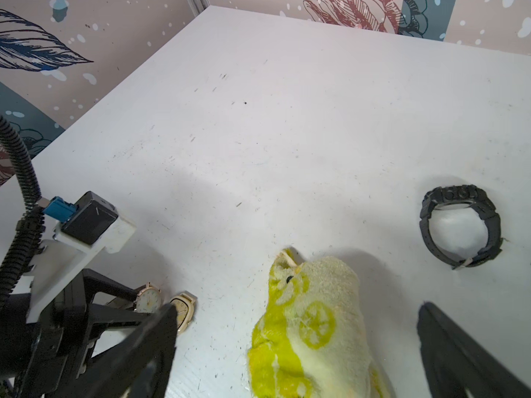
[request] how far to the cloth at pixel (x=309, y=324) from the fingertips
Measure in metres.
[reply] Around 0.115 metres to the cloth at pixel (x=309, y=324).
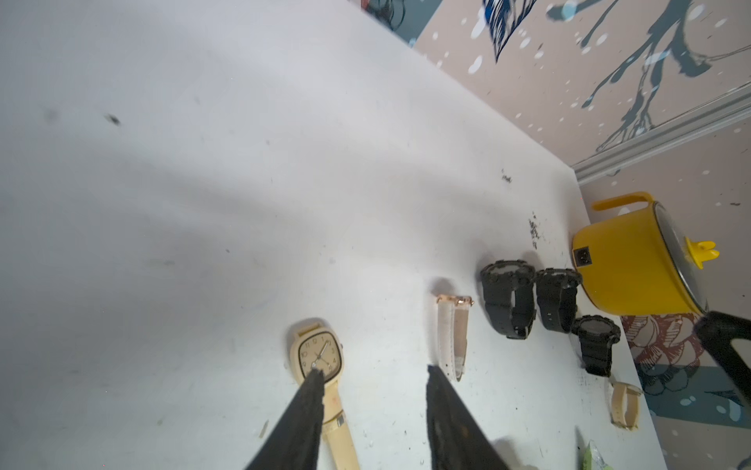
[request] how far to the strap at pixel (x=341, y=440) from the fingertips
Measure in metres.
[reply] Around 0.104 metres to the strap at pixel (x=341, y=440).
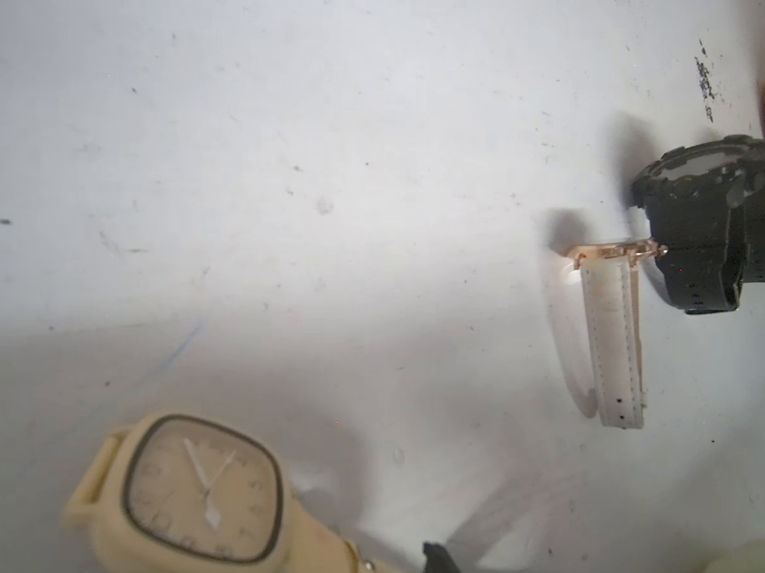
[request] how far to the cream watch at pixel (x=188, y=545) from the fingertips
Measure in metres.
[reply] Around 0.039 metres to the cream watch at pixel (x=188, y=545).
